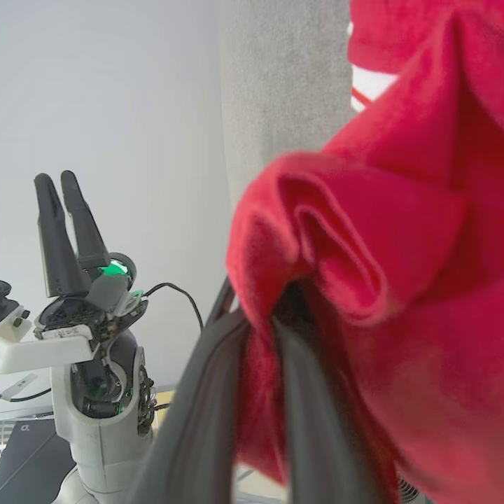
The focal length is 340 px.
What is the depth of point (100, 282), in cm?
25.7
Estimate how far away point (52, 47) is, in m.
0.587
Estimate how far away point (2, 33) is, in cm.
56.5
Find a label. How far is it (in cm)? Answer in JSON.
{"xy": [80, 330], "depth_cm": 23.4}
